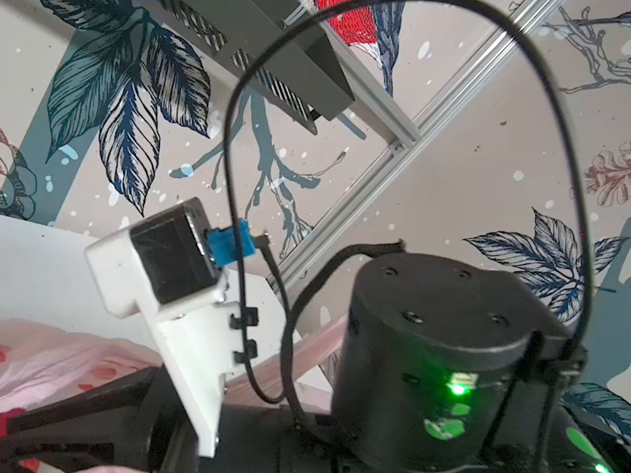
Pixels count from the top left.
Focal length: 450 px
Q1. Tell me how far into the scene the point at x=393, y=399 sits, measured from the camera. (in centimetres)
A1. The depth is 15.5 cm.

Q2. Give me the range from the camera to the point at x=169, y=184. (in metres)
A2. The camera is 0.726 m from the point at x=169, y=184.

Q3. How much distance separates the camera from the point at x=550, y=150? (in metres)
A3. Approximately 0.873 m.

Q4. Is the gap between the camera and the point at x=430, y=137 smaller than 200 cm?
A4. yep

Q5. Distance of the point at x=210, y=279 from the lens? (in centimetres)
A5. The camera is 16.8 cm from the point at x=210, y=279.

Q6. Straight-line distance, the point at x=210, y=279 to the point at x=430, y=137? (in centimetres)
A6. About 87.6 cm.

